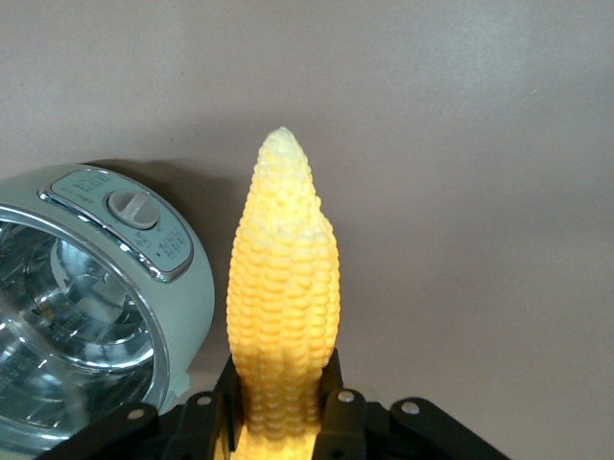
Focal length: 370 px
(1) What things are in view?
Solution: An ear of corn, a pale appliance with a dial, black gripper fingers
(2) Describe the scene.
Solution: A black gripper holds a yellow ear of corn upright over a plain grey-beige surface. To the left is a pale, rounded appliance with a dial on a panel and a shiny, see-through round front.
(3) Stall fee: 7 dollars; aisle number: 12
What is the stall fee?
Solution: 7 dollars
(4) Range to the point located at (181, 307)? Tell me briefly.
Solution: I'd estimate 30.1cm.
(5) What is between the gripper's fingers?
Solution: An ear of corn is between the gripper's fingers.
